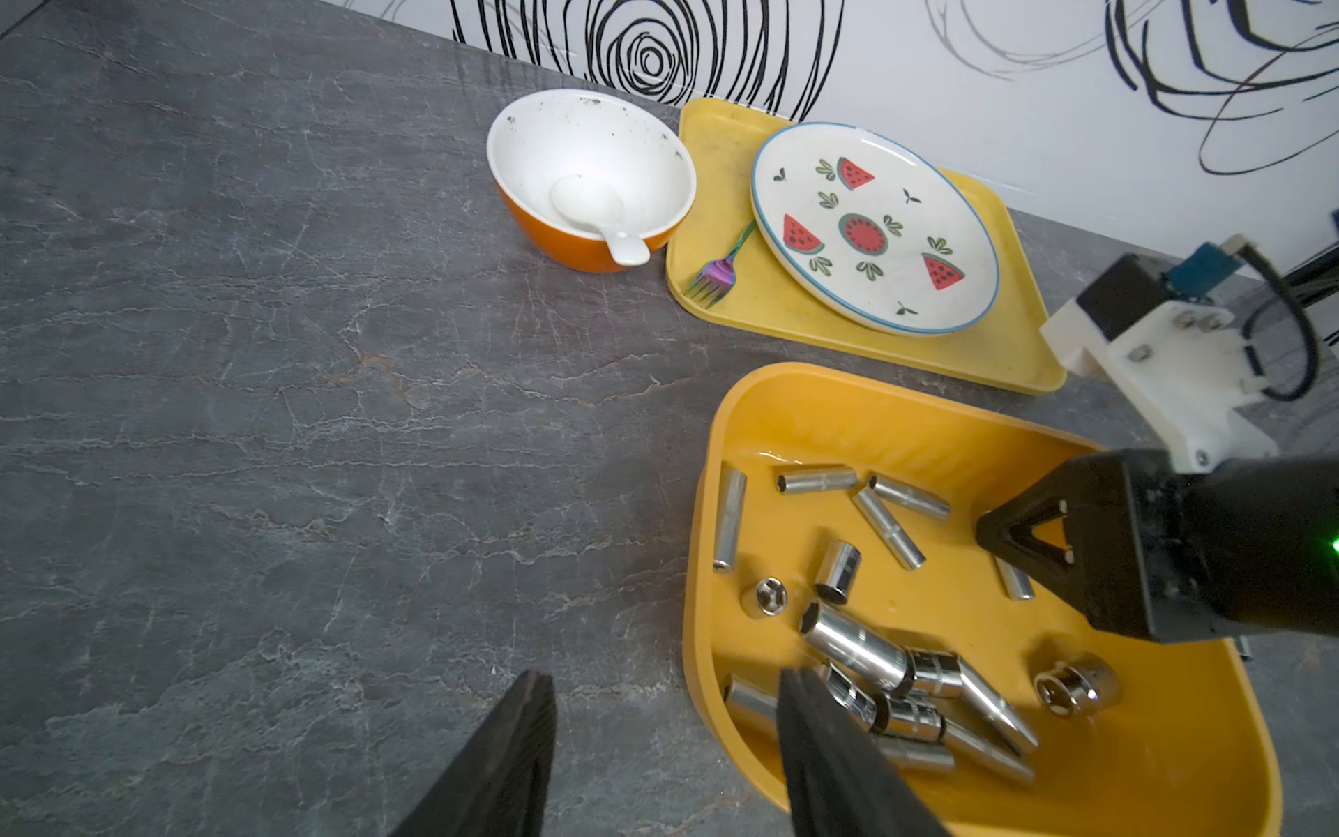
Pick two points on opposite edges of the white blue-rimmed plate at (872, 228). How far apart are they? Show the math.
Actual span ≈ 20.4 cm
Edge pixels: (760, 150), (987, 312)
Span in pixels = sqrt((987 - 760)^2 + (312 - 150)^2) = 279 px
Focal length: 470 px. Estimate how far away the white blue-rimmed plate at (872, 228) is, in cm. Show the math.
Depth = focal length * actual span / span in pixels = 470 * 20.4 / 279 = 34.4 cm
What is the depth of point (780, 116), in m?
0.432
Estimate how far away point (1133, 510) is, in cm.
17.4
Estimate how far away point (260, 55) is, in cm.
32.1
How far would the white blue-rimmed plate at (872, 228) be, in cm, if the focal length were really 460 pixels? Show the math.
Depth = focal length * actual span / span in pixels = 460 * 20.4 / 279 = 33.6 cm
